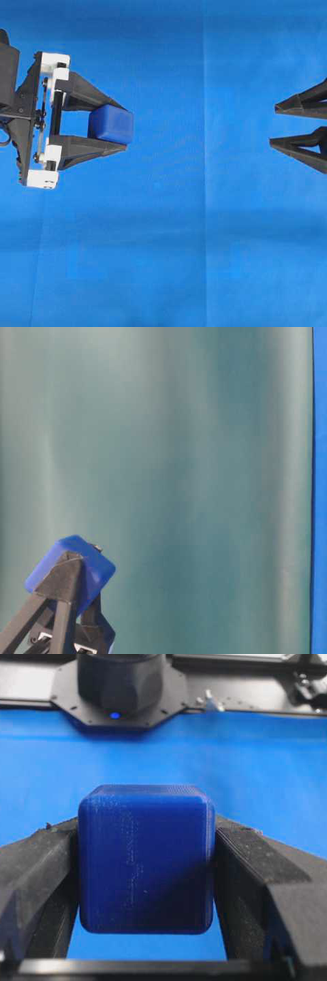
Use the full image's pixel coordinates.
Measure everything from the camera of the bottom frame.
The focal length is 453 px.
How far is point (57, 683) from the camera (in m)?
0.675
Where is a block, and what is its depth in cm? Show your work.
Location: (147, 859)
Edge pixels: (78, 859), (212, 859)
Apparent span = 212 - 78 = 134 px
True span ~ 3.8 cm
Distance from the camera = focal length * true span / apparent span = 453 * 3.8 / 134 = 12.8 cm
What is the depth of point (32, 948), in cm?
12.2
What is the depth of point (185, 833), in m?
0.127
